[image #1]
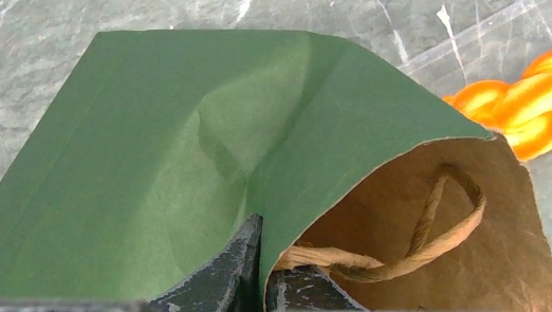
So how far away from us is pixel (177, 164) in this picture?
0.180 m
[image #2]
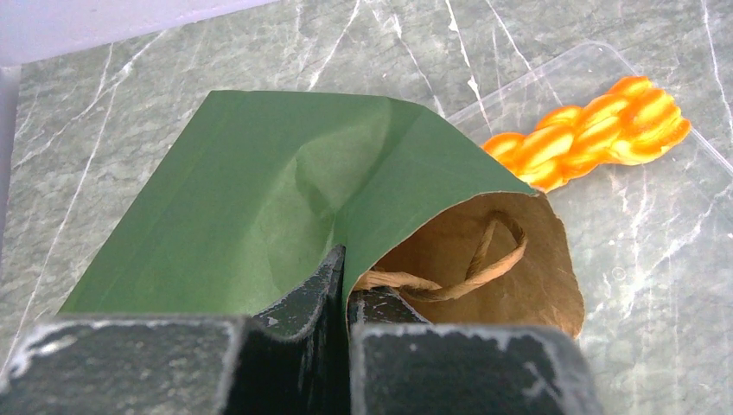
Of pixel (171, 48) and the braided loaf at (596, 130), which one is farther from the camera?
pixel (171, 48)
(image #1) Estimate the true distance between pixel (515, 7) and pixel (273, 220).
0.321 m
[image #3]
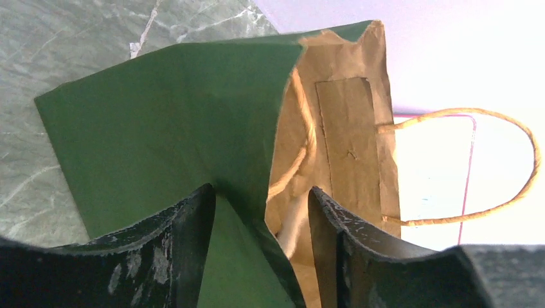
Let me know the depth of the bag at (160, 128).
0.162 m
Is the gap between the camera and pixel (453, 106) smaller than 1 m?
yes
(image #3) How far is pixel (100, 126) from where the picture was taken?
0.200 m
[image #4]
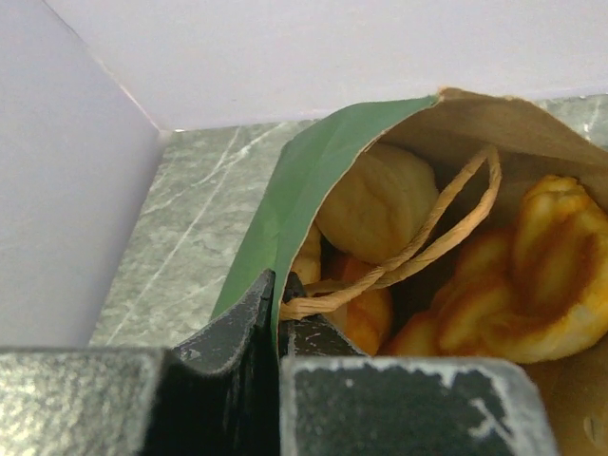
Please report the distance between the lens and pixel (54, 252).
0.463 m
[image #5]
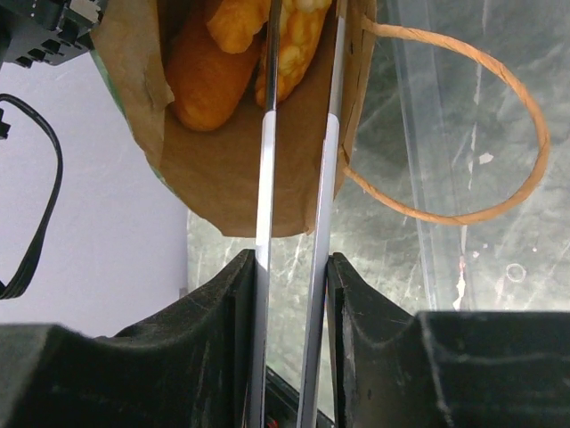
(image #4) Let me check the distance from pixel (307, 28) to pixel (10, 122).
0.321 m
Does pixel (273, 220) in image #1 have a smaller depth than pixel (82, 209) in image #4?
yes
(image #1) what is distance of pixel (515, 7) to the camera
0.350 m
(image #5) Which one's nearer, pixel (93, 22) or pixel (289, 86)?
pixel (93, 22)
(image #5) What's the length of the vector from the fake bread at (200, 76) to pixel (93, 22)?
0.113 m
